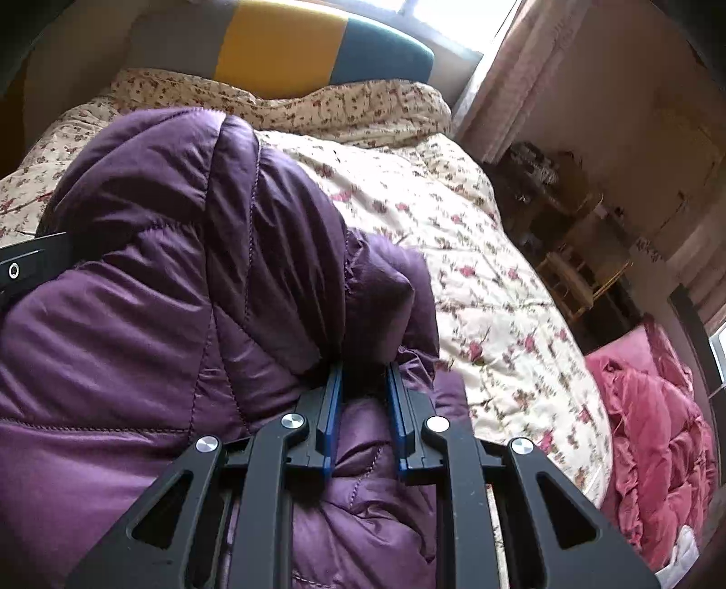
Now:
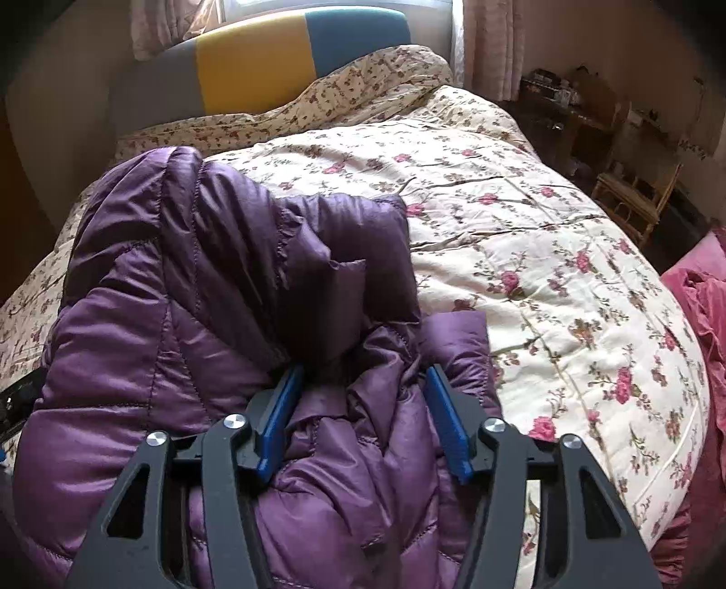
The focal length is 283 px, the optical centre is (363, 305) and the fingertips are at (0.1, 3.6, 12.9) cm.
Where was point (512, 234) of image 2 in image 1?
[482, 309]
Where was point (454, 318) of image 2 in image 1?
[442, 373]
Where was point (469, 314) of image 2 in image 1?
[450, 373]
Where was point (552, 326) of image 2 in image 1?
[501, 392]
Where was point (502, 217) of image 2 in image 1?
[477, 292]
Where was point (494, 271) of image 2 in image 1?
[465, 339]
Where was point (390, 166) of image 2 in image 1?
[393, 214]
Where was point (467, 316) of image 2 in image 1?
[449, 374]
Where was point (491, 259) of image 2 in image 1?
[464, 328]
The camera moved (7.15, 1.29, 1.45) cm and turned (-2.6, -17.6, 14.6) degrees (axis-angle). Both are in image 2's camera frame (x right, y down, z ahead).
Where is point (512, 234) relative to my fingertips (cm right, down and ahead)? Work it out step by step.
Same point in image 1: (482, 309)
Lens distortion: too large to triangulate
Depth ≈ 22.0 cm
Right of the camera ≈ 13.2 cm
Down from the camera ≈ -6.3 cm
Offset = (right, down, depth) - fingertips = (13.2, -6.3, 22.0) - (0.1, 3.6, 12.9) = (13.1, -9.9, 9.1) cm
Between the fingers? no
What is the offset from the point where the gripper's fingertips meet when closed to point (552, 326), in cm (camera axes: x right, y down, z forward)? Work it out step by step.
Same point in image 1: (501, 392)
Lens distortion: noticeable, but triangulation still works here
Without the rotation = (501, 392) rotated by (2.6, 17.6, -14.6) degrees = (651, 339)
Shift in x = 651 - 552 = 99 px
Pixels from centre = 651 - 363 = 288 px
Depth = (focal length × move right - pixels from centre × move ahead) / shift = (283 × 7.15 - 288 × 1.45) / 99 = (2023.45 - 417.6) / 99 = 1605.85 / 99 = 16.2 cm
Right of the camera ≈ 13.1 cm
Down from the camera ≈ 1.5 cm
Offset = (right, down, depth) - fingertips = (13.1, 1.5, 16.2) - (0.1, 3.6, 12.9) = (13.0, -2.1, 3.3) cm
Between the fingers? no
